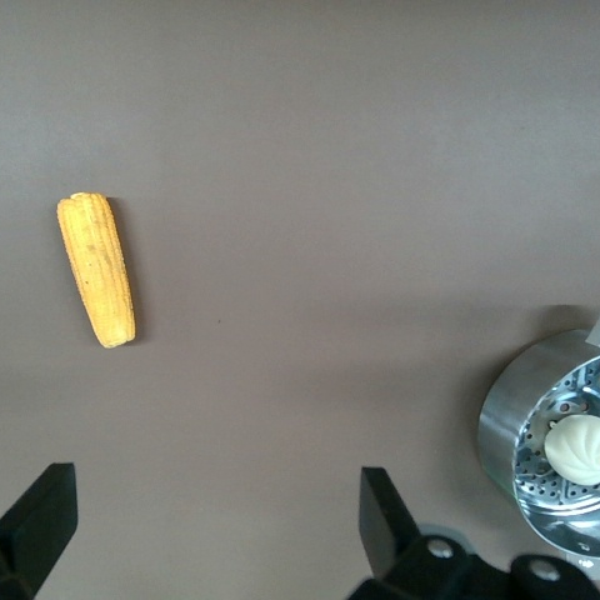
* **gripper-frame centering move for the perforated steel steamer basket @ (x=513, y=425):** Right 0.278 m and down 0.104 m
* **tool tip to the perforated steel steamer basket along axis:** 0.315 m
